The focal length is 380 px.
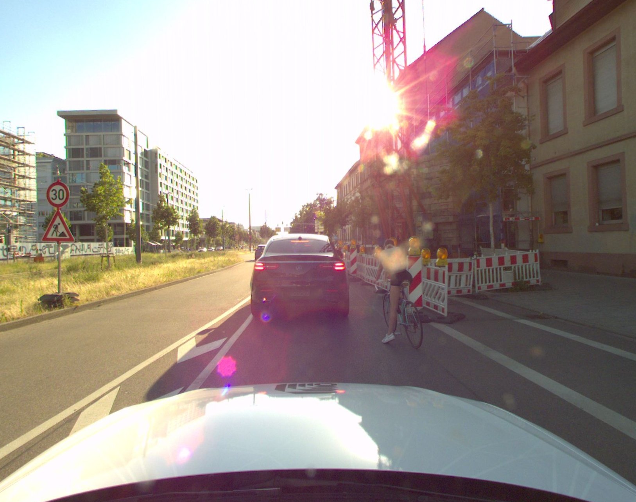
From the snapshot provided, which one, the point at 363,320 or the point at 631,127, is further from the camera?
the point at 631,127

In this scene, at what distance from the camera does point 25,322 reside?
6936 millimetres

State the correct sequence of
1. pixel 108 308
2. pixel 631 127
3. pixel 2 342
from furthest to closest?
pixel 631 127 → pixel 108 308 → pixel 2 342

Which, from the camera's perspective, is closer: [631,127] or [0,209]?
[631,127]

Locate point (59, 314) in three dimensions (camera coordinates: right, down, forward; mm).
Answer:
(-5627, 1356, 7986)

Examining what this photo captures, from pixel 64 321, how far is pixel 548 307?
1037cm

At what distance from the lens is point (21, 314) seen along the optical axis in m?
7.26

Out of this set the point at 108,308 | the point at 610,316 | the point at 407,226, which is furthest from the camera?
the point at 407,226

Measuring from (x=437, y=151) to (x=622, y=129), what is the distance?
17.7 ft

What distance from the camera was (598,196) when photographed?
12986 millimetres

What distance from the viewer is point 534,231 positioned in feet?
52.7

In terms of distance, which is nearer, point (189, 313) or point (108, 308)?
point (189, 313)

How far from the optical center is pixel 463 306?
914cm

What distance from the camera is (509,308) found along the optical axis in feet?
29.3

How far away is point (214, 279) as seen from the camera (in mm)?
15696

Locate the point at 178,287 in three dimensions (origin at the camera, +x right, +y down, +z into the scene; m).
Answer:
(-4.94, 1.24, 13.08)

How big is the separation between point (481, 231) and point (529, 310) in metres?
9.14

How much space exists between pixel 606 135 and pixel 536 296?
644 centimetres

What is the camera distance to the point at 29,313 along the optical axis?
24.5 ft

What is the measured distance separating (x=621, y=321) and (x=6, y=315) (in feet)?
36.4

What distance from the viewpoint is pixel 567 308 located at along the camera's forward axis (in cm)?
840

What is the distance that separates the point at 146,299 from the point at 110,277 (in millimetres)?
4202

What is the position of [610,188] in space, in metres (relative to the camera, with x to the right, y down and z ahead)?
(9.33, -2.02, 12.59)
